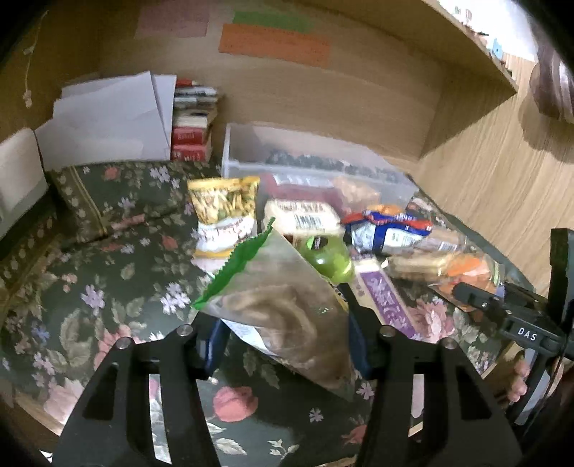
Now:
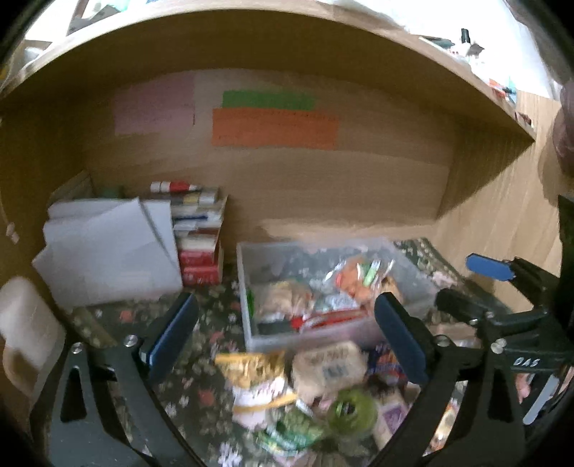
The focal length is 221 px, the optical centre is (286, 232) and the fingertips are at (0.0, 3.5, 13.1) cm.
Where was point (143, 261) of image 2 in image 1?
[139, 129]
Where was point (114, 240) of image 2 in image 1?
[118, 107]
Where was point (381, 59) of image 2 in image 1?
out of view
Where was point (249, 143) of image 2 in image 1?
[251, 53]
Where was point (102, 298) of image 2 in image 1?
[92, 161]
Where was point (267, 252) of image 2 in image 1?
[253, 139]
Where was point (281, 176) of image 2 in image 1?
[275, 83]
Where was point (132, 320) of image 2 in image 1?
[116, 177]
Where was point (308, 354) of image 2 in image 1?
[281, 202]
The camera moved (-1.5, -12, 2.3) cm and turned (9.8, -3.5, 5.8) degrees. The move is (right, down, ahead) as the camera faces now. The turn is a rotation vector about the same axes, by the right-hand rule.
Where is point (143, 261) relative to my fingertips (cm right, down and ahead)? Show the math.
Same point in image 1: (139, 129)
Lens distortion: too large to triangulate
Depth ≈ 24.6 cm
Right of the camera ≈ -18.9 cm
Down from the camera ≈ 3.8 cm
From the fingertips = (right, down, depth) - fingertips = (-18.9, 3.8, 24.6) - (0.0, 3.5, 13.1) = (-18.9, 0.3, 11.5) cm
Would the fingertips close on that exact spot? no
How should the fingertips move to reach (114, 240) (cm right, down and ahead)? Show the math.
Same point in image 1: (118, 107)
Lens distortion: too large to triangulate
Depth ≈ 21.3 cm
Right of the camera ≈ -21.4 cm
Down from the camera ≈ 1.0 cm
From the fingertips = (right, down, depth) - fingertips = (-21.4, 1.0, 21.3) - (0.0, 3.5, 13.1) = (-21.4, -2.5, 8.2) cm
Would the fingertips close on that exact spot? no
